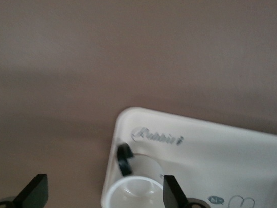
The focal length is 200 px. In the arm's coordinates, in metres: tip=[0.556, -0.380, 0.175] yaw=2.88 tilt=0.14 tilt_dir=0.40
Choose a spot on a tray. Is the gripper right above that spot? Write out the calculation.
Tray: pixel (217, 154)
Where the gripper would land: (123, 128)
Offset right in the picture ≈ 0.162 m
Offset up in the picture ≈ -0.045 m
Picture right, in the arm's axes = (cos(yaw), sin(yaw)) = (cos(2.88), sin(2.88)) = (-0.966, 0.259)
Picture up, in the arm's axes = (-sin(yaw), cos(yaw)) = (-0.259, -0.966)
Move = offset right × picture right + offset up × picture up = 0.162 × (-0.966, 0.259) + (-0.045) × (-0.259, -0.966) = (-0.145, 0.085) m
New position = tip + move = (0.556, -0.380) + (-0.145, 0.085) = (0.411, -0.295) m
Length of the move = √((-0.145)² + 0.085²) = 0.168 m
Lined up (within 0.02 m)? 0.168 ≥ 0.02, so no
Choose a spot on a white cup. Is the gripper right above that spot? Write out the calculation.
White cup: pixel (137, 202)
Where the gripper would land: (123, 128)
Offset right in the picture ≈ 0.026 m
Offset up in the picture ≈ -0.132 m
Picture right, in the arm's axes = (cos(yaw), sin(yaw)) = (cos(2.88), sin(2.88)) = (-0.966, 0.259)
Picture up, in the arm's axes = (-sin(yaw), cos(yaw)) = (-0.259, -0.966)
Move = offset right × picture right + offset up × picture up = 0.026 × (-0.966, 0.259) + (-0.132) × (-0.259, -0.966) = (0.009, 0.134) m
New position = tip + move = (0.556, -0.380) + (0.009, 0.134) = (0.565, -0.246) m
Length of the move = √(0.009² + 0.134²) = 0.134 m
Lined up (within 0.02 m)? 0.134 ≥ 0.02, so no
